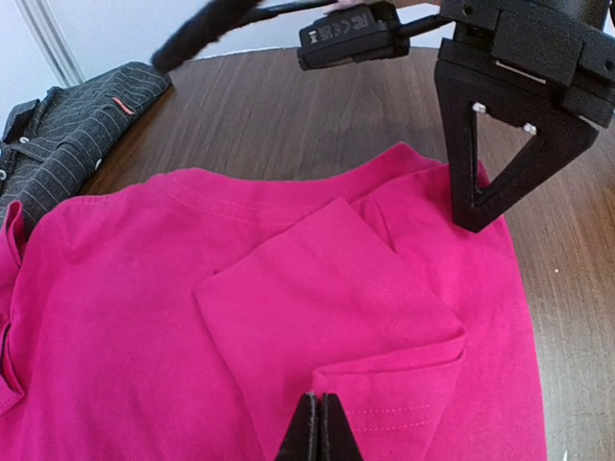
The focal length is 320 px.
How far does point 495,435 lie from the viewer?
0.332 feet

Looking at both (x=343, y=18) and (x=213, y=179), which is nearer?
(x=343, y=18)

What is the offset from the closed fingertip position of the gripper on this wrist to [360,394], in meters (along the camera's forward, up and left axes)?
(0.019, -0.005, -0.016)

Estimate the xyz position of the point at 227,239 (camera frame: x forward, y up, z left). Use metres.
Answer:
(0.167, 0.000, 0.047)

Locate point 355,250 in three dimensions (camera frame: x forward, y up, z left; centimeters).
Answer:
(14.7, -0.4, -1.8)

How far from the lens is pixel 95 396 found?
126 mm

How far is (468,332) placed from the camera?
0.419 ft

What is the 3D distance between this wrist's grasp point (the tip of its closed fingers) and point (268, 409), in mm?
33

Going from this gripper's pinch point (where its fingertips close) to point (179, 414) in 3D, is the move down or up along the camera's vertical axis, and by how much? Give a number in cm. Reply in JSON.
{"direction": "down", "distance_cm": 2.5}

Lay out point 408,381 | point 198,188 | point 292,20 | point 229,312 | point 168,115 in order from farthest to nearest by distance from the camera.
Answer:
1. point 292,20
2. point 168,115
3. point 198,188
4. point 229,312
5. point 408,381

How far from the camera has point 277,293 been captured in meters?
0.141

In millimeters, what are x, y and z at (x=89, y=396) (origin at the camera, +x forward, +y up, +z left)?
(125, -80, 116)

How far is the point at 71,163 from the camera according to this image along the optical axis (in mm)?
193

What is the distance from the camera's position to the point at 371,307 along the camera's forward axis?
133 millimetres

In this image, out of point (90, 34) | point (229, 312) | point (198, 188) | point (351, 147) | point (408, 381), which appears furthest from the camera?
point (90, 34)

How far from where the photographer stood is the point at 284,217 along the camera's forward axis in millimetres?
168

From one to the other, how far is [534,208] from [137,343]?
0.782 feet

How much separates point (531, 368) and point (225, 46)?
401 millimetres

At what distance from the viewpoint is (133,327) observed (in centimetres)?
14.4

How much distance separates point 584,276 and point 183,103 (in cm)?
33.8

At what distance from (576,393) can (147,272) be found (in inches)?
9.10

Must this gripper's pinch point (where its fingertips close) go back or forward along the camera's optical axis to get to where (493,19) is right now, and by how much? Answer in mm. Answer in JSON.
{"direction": "back", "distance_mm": 24}

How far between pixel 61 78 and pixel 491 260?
23.16 inches

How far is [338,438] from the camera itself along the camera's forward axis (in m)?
0.067

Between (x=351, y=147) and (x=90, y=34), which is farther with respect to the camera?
(x=90, y=34)

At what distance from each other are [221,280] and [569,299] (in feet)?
0.596
